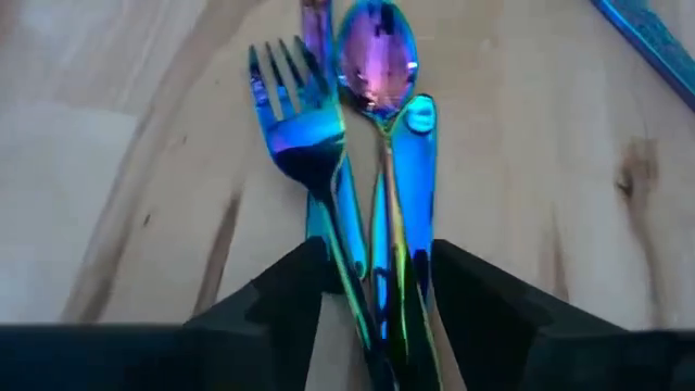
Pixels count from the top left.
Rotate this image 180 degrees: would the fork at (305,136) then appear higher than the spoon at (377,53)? Yes.
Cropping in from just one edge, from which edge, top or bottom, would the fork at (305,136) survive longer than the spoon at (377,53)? Top.
